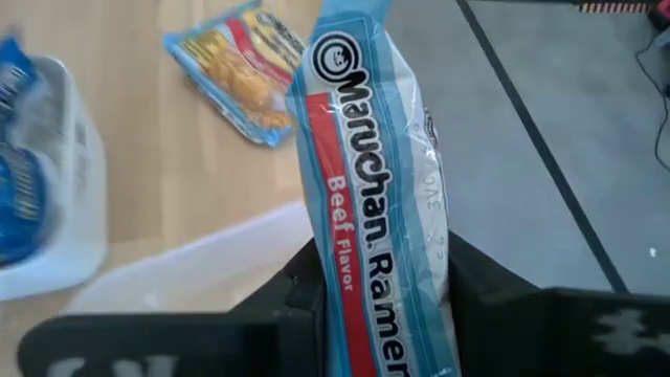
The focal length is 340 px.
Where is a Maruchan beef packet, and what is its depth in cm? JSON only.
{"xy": [373, 157], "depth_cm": 7.1}
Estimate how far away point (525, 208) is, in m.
1.146
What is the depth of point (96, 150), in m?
0.254
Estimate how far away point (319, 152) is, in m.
0.072
